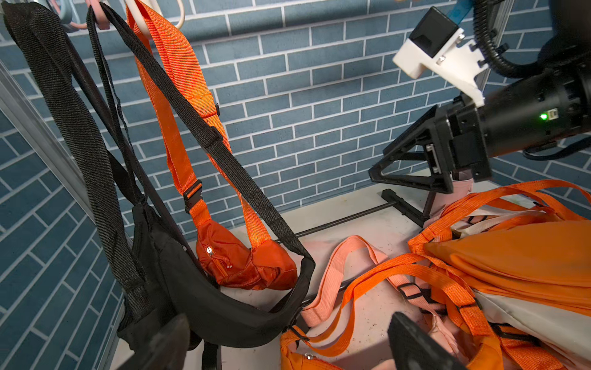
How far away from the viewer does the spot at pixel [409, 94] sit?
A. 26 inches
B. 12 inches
A
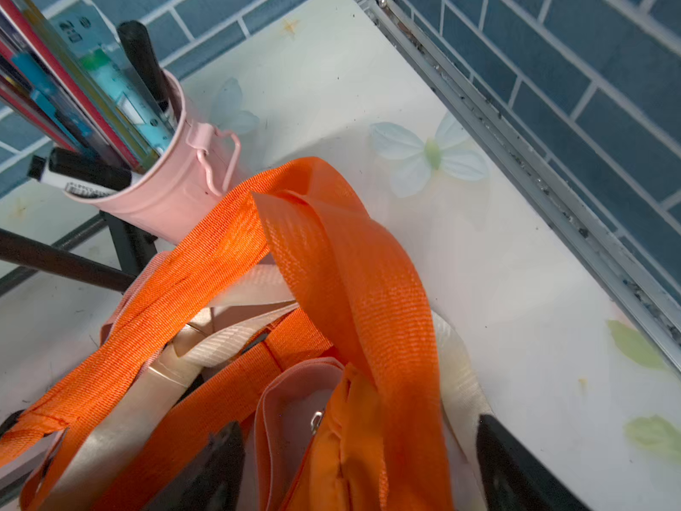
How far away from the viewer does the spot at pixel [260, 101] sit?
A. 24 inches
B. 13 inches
B
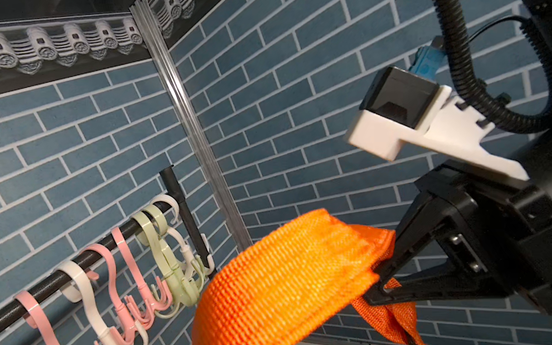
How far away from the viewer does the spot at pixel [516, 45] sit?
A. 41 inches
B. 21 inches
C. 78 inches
B
